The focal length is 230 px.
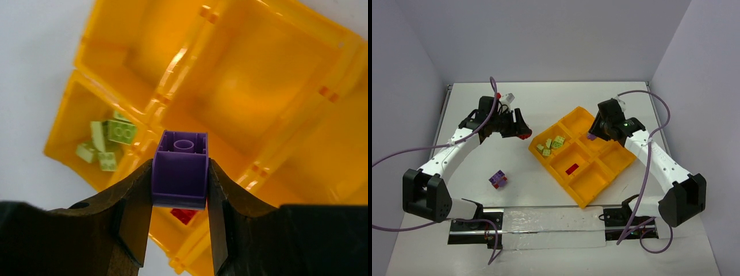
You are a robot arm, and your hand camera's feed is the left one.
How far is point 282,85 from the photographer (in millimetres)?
257

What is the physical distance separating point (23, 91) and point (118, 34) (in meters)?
0.260

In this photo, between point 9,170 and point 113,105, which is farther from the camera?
point 9,170

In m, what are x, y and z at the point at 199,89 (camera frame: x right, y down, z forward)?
(0.013, -0.058, 0.277)

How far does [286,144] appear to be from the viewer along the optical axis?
199 mm

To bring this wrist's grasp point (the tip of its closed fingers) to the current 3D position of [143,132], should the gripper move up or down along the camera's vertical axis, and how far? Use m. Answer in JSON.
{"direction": "up", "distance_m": 0.024}

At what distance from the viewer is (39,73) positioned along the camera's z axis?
39.0 centimetres

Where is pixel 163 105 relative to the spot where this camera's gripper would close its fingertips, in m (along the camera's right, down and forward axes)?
(-0.020, -0.050, 0.084)

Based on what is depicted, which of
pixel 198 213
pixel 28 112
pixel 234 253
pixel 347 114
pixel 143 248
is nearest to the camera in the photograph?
pixel 234 253

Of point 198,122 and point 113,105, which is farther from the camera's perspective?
point 198,122

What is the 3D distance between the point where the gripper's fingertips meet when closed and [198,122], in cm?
15.8

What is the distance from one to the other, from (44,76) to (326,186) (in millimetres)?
461

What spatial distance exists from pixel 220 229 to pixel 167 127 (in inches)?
7.01

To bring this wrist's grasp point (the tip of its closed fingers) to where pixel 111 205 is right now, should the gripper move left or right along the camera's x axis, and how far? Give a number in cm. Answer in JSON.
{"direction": "left", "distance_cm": 2.0}

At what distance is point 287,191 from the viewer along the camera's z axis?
0.912ft

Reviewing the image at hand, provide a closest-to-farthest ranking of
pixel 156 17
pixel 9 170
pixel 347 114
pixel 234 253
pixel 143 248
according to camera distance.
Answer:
pixel 234 253, pixel 143 248, pixel 347 114, pixel 156 17, pixel 9 170

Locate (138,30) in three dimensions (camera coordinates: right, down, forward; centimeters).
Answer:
(-6.7, -14.3, 30.2)

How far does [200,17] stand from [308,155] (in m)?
0.193

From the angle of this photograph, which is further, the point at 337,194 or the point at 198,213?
the point at 198,213

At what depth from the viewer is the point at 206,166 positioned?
129 mm

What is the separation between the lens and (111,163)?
1.151 feet

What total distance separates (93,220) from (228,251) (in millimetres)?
37

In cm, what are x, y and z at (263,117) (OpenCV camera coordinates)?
(9.0, -2.4, 27.3)

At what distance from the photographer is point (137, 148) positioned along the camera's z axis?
258 millimetres

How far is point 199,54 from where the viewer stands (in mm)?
208

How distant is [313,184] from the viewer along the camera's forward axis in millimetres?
270

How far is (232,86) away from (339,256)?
26.2cm
